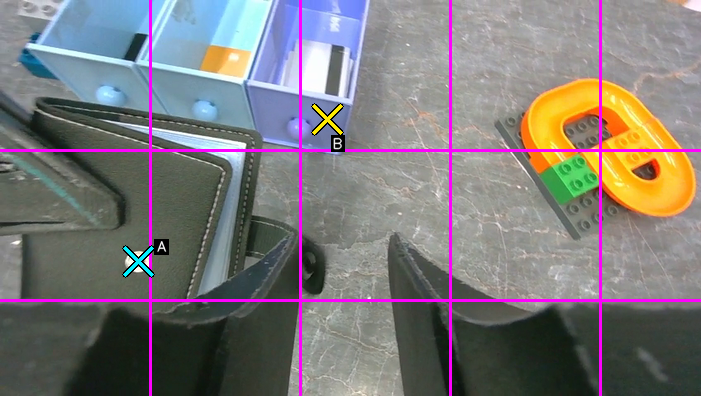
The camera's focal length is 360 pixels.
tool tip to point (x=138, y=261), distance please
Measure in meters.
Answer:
approximately 0.083 m
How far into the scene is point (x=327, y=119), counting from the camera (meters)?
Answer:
approximately 0.270 m
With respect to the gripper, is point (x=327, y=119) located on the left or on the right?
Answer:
left
